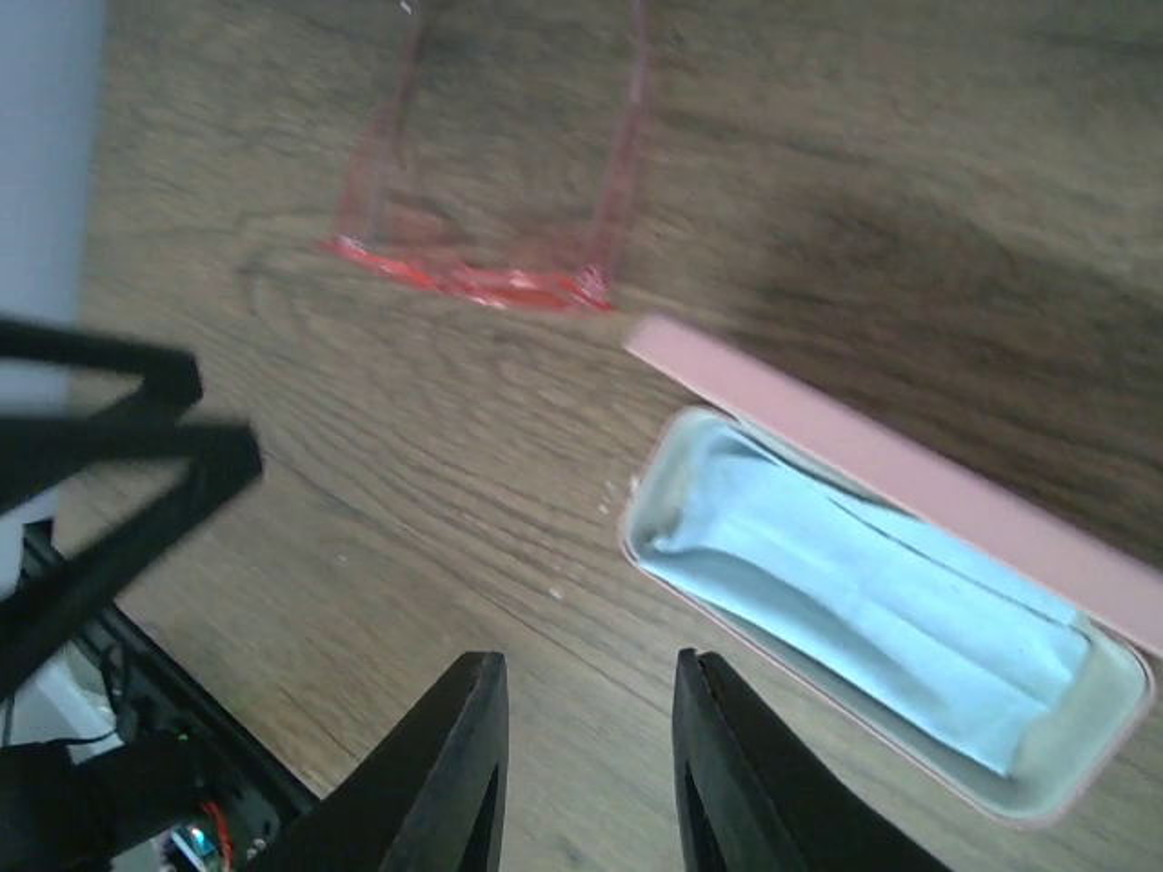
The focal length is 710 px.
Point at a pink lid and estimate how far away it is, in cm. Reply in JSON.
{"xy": [1116, 589], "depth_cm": 14.0}
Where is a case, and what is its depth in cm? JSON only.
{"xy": [842, 445], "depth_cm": 16.9}
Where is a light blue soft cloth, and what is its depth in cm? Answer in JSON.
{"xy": [938, 631], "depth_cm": 23.3}
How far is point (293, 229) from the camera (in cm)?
40.2
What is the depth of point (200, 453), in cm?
15.9
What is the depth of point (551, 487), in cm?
31.6
